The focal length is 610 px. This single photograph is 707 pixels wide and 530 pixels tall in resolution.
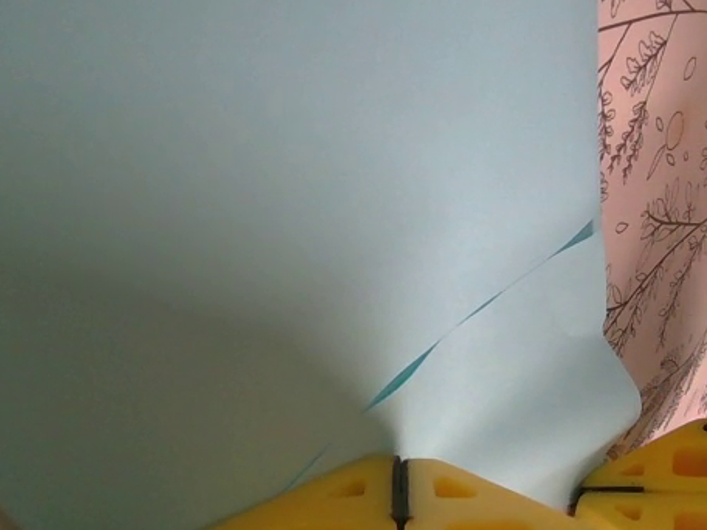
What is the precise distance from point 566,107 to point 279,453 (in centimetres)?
7.1

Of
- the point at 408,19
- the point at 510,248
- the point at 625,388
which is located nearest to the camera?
the point at 408,19

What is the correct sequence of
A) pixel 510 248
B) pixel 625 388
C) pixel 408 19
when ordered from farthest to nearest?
pixel 625 388 → pixel 510 248 → pixel 408 19

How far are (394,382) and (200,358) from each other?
0.033m

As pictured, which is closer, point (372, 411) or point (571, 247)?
point (372, 411)

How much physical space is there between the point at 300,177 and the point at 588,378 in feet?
0.299

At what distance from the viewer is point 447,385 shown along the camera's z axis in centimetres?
9.7

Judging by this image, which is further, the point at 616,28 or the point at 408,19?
the point at 616,28

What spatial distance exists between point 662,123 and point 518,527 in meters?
0.099

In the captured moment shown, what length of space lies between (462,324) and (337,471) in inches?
1.18

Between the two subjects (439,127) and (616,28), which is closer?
(439,127)

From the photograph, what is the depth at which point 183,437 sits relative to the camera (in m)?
0.068

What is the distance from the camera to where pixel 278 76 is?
0.064m

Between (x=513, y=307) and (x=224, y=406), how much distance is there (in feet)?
0.182

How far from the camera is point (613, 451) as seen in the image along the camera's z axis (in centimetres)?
16.2

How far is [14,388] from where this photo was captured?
5.5 centimetres

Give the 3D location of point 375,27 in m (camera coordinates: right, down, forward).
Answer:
(0.003, -0.028, 0.070)

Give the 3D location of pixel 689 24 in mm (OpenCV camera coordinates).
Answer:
(72, -52, 125)

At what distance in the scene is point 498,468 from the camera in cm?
11.4

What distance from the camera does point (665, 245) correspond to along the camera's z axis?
0.149 m

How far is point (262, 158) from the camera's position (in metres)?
0.065

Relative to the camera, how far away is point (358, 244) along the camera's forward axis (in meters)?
0.077

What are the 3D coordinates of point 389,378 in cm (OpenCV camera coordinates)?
(0.5, 1.7, 8.8)
